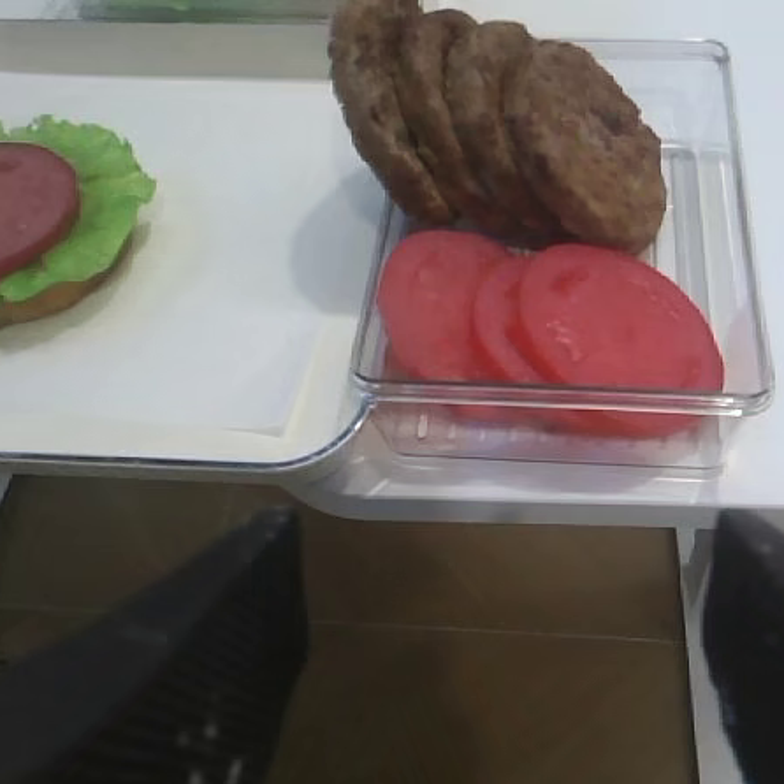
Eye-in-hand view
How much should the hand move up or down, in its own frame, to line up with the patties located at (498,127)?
up 0.043 meters
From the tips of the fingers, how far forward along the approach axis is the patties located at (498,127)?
0.228 meters
